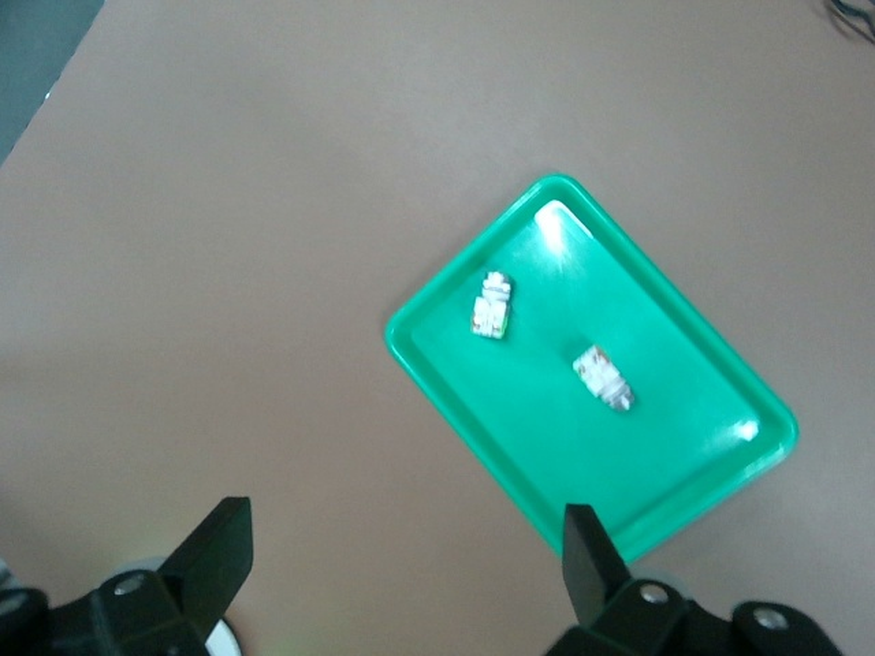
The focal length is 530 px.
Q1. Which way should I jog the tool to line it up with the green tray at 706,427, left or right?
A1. right

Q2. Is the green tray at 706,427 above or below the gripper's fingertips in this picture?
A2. above

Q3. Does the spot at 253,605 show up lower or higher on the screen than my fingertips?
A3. lower

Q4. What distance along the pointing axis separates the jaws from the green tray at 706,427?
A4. about 34.0 centimeters

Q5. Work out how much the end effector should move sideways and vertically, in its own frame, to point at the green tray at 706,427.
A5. right by 26.4 centimeters / down by 5.8 centimeters

